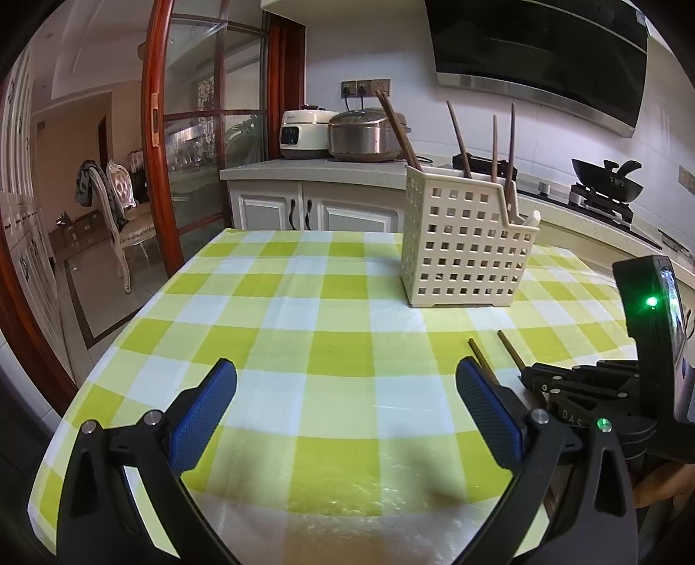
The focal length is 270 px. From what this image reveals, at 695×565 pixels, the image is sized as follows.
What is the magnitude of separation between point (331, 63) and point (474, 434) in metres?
1.54

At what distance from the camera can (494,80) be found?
68.2 cm

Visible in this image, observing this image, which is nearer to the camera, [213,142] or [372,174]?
[372,174]

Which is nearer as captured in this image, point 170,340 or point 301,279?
point 170,340

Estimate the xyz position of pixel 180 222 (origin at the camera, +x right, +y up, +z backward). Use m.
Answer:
(-0.706, 0.272, -0.961)

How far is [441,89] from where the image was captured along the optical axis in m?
0.89

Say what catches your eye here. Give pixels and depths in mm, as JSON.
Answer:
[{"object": "cream perforated basket", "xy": [467, 247], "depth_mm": 254}]

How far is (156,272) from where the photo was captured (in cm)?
190.2

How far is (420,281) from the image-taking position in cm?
27.6

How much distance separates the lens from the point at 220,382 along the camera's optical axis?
96 millimetres

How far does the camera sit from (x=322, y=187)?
75.9 cm

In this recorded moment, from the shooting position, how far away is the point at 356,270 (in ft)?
1.21

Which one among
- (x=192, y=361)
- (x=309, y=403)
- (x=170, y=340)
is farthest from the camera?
(x=170, y=340)

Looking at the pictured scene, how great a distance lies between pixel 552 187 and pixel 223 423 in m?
1.27

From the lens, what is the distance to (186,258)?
103.7 centimetres

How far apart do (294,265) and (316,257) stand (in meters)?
0.04

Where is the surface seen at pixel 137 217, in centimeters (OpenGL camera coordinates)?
(-184.1, 60.9, -177.3)

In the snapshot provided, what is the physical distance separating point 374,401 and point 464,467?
86mm
